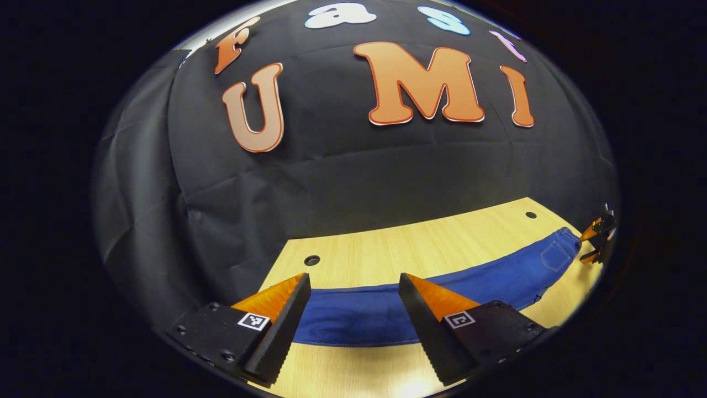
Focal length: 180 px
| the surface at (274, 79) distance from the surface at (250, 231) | 0.584 m |
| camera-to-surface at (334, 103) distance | 0.377 m |
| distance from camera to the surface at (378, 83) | 0.338 m |
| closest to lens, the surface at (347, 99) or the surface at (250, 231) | The surface at (347, 99) |
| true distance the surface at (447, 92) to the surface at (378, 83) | 0.186 m |
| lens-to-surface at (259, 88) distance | 0.340 m |
